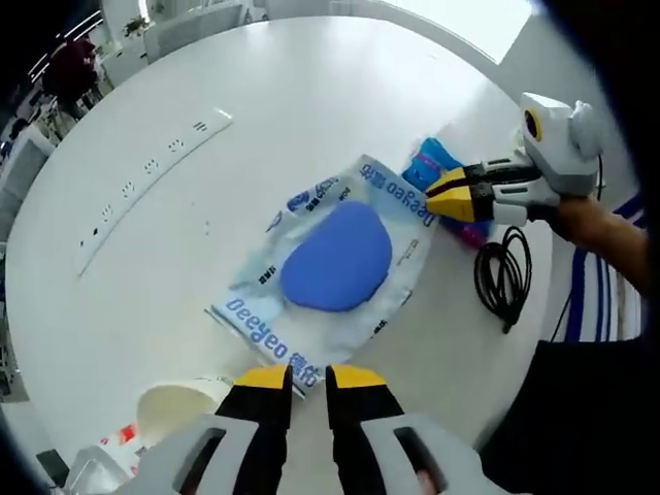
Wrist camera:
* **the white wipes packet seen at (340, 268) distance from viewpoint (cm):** 18.6
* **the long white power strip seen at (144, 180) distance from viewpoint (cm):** 21.1
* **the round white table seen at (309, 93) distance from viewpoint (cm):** 26.4
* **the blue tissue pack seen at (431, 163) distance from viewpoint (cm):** 21.3
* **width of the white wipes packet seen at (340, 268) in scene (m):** 0.137
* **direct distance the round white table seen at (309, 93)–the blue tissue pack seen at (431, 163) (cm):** 21.1
